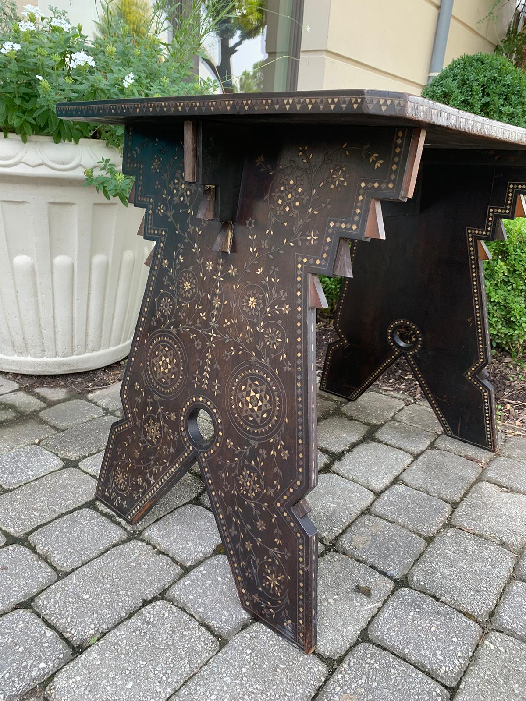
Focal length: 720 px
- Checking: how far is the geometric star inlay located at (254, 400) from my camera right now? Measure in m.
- about 0.751 m
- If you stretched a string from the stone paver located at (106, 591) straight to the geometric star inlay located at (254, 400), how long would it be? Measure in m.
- about 0.274 m
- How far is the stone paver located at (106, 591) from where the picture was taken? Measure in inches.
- about 31.3 in
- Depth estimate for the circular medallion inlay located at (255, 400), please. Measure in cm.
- about 75.0 cm
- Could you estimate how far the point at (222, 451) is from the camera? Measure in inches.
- about 31.0 in
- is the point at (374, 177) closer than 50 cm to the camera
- no
